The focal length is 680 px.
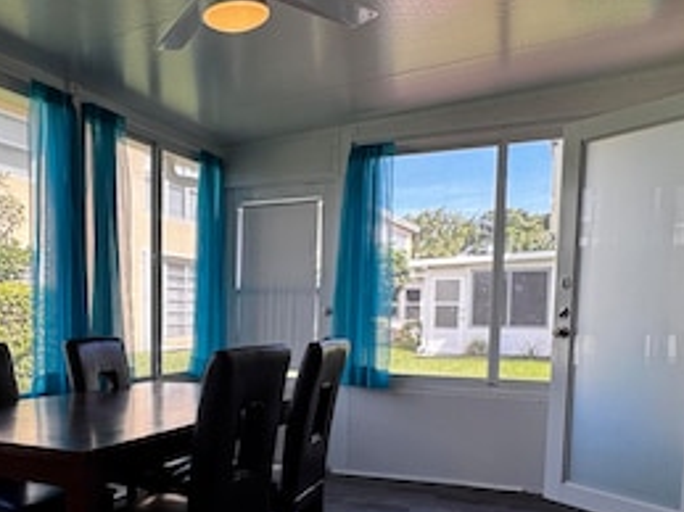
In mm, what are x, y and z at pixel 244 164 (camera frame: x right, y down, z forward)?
(-781, -639, 5259)

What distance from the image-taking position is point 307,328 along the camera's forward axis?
500 centimetres

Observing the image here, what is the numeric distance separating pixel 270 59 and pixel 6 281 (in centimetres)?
175

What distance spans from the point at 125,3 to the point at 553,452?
116 inches

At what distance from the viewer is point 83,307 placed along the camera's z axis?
11.5 feet

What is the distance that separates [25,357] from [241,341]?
2.09 metres

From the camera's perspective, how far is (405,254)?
186 inches

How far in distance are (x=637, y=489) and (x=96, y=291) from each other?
289cm

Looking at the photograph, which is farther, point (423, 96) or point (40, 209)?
point (423, 96)

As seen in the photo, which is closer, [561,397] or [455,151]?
[561,397]

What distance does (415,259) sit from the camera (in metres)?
4.75

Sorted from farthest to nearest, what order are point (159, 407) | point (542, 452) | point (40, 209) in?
point (542, 452) → point (40, 209) → point (159, 407)

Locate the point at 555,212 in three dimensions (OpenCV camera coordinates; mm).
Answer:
(1221, -201, 4523)

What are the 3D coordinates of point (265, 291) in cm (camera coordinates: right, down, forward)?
(-61, 30, 514)

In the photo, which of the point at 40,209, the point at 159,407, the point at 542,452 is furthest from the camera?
the point at 542,452

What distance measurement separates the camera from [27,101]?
11.4 feet

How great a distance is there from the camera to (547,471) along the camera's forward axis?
12.1ft

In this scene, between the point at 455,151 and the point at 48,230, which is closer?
the point at 48,230

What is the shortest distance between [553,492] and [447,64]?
2297 mm

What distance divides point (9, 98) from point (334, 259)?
2.36 meters

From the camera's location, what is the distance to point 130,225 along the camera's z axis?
4.27 metres

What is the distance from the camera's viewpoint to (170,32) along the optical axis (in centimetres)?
250

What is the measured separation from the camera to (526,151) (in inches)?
182
